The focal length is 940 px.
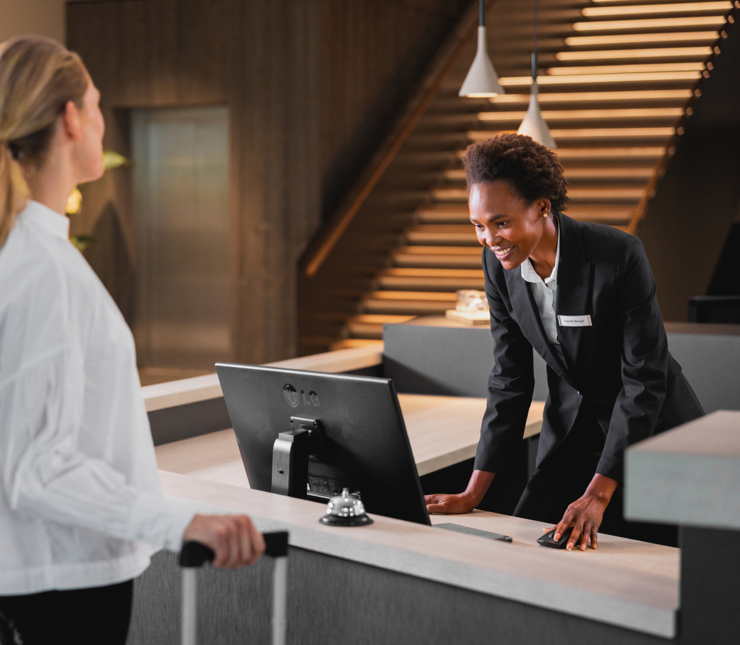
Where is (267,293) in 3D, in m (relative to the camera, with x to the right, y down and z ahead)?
(-0.90, -0.26, 8.34)

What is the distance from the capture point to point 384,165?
26.9 ft

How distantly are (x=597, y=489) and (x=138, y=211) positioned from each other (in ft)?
24.8

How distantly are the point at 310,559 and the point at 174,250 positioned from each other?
760cm

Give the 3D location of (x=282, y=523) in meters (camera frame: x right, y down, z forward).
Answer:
(-0.15, 0.34, 1.61)

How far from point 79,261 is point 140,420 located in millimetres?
227

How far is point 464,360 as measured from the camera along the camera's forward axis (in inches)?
159

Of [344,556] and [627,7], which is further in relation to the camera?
[627,7]

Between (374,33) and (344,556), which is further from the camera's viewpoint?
(374,33)

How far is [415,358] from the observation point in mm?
4137

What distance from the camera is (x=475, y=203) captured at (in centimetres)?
211

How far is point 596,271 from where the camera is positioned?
7.22 ft

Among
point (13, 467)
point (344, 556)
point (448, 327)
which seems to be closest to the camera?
point (13, 467)

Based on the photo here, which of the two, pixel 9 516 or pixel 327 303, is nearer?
pixel 9 516

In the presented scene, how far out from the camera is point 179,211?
29.0ft

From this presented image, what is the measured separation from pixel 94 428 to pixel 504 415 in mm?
1372

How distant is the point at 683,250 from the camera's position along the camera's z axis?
7441mm

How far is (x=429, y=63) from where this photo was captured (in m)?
9.39

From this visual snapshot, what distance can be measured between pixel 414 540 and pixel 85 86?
0.84 meters

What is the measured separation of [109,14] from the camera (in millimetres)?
8656

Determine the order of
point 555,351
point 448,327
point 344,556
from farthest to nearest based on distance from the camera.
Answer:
point 448,327 → point 555,351 → point 344,556

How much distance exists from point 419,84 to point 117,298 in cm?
350

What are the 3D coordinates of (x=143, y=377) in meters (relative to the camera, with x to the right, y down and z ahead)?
(-2.13, 0.52, 8.88)
